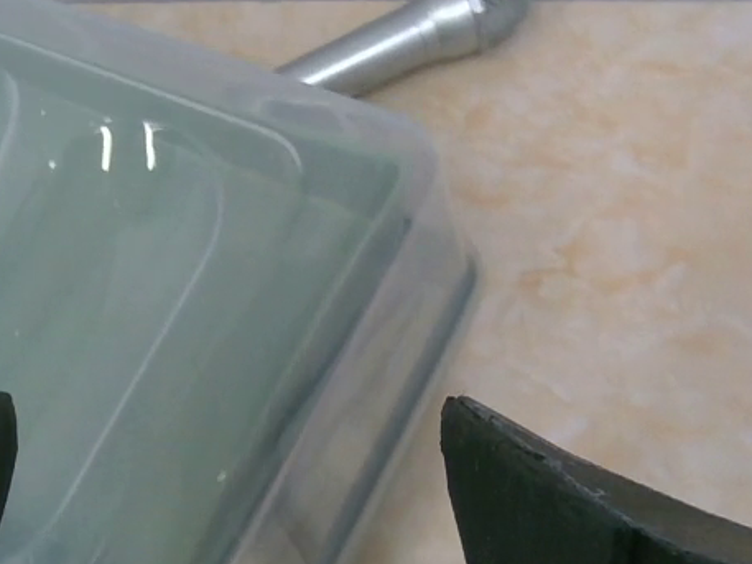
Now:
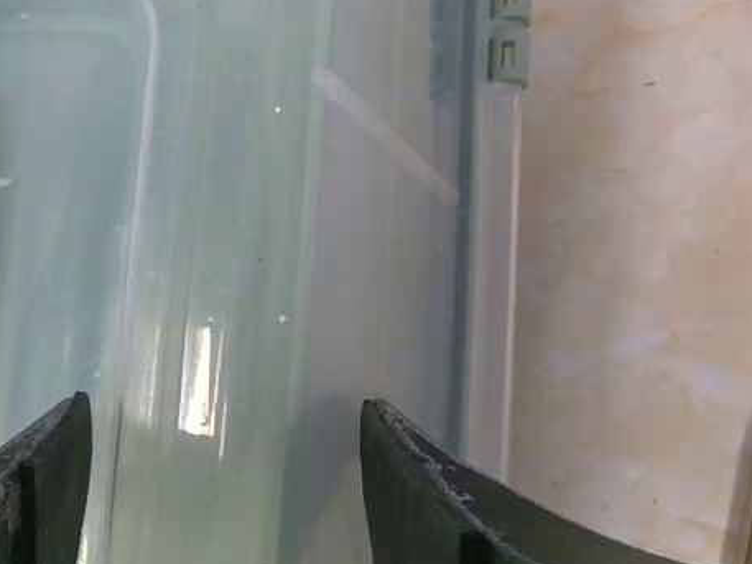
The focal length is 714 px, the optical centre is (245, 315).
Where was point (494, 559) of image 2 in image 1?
on the gripper
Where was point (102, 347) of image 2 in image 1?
out of view
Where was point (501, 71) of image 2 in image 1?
moved
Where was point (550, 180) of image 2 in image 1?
hidden
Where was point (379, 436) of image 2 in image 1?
on the gripper
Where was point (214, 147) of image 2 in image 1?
out of view
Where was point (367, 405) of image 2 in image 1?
on the gripper
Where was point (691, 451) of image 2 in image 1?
out of view
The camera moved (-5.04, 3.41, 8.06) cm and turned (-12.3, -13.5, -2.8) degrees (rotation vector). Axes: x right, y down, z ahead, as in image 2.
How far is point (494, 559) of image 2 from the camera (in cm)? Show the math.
Same point in image 1: it moves with the camera, so can't triangulate
Estimated depth ≈ 7.2 cm
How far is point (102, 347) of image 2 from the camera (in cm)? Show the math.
Same point in image 1: out of view, so can't triangulate
Estimated depth ≈ 16.9 cm
